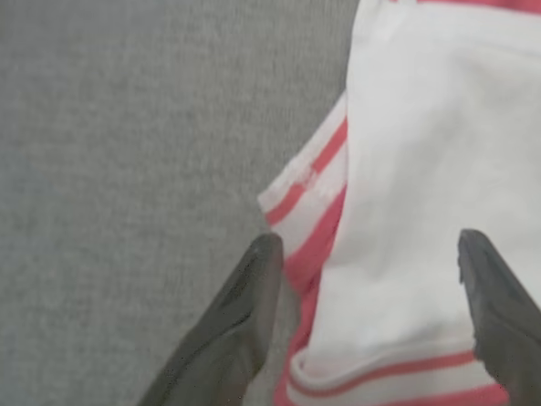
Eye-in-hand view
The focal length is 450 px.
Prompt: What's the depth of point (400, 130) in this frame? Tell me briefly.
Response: Depth: 12.4 centimetres.

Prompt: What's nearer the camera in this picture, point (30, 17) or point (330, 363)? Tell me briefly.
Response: Should be point (330, 363).

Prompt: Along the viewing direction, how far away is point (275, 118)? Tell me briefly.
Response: Close to 14.4 centimetres.

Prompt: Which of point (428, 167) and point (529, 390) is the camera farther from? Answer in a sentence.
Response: That would be point (428, 167).

